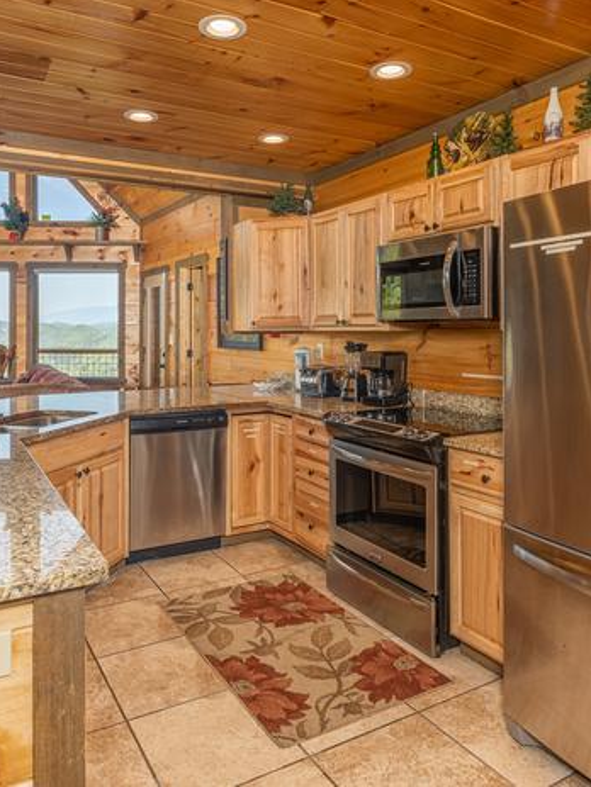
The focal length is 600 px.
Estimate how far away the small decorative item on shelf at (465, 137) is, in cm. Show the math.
Edge pixels: (489, 113), (446, 169)
Real span ~ 36.6 cm
Span in pixels = sqrt((489 - 446)**2 + (169 - 113)**2) = 71 px
Depth = focal length * real span / span in pixels = 600 * 36.6 / 71 = 309.3 cm
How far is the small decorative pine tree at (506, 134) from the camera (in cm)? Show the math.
Edge pixels: (504, 111), (504, 155)
Real span ~ 21.5 cm
Span in pixels = 155 - 111 = 44 px
Depth = focal length * real span / span in pixels = 600 * 21.5 / 44 = 293.2 cm
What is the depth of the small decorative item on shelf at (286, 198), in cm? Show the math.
Edge pixels: (267, 200), (310, 200)
Real span ~ 32.6 cm
Span in pixels = 310 - 267 = 43 px
Depth = focal length * real span / span in pixels = 600 * 32.6 / 43 = 454.9 cm
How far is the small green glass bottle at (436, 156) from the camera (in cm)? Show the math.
Edge pixels: (434, 134), (436, 177)
Real span ~ 23.6 cm
Span in pixels = sqrt((436 - 434)**2 + (177 - 134)**2) = 43 px
Depth = focal length * real span / span in pixels = 600 * 23.6 / 43 = 329.3 cm
